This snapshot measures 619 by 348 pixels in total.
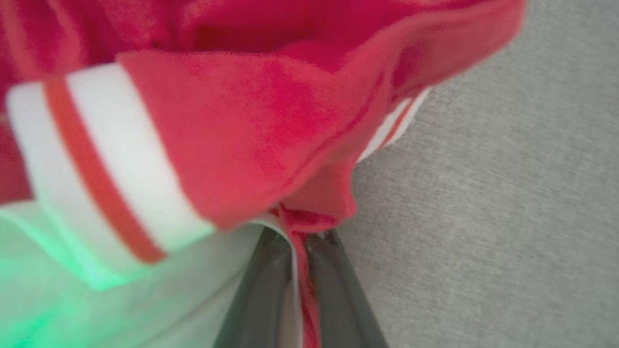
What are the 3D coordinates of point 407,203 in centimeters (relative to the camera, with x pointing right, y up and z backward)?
(3.3, -1.0, -9.5)

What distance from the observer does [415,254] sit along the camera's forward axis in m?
0.096

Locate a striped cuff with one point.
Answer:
(89,160)

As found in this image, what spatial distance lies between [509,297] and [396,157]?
65 millimetres

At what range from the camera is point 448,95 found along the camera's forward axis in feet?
0.316

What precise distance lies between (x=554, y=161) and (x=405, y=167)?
2.29 inches

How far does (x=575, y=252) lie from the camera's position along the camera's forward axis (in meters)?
0.101

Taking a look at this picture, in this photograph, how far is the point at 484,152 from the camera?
9.8cm

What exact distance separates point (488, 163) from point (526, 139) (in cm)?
1.8

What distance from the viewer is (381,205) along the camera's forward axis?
0.309 ft

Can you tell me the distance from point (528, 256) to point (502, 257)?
1.0 cm

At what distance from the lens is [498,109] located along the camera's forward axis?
0.322ft

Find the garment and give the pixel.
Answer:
[260, 110]

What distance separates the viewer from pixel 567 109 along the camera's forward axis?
0.331ft

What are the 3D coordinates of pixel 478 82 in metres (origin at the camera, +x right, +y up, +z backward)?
(0.061, 0.033, -0.097)

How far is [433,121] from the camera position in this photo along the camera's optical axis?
9.6 centimetres
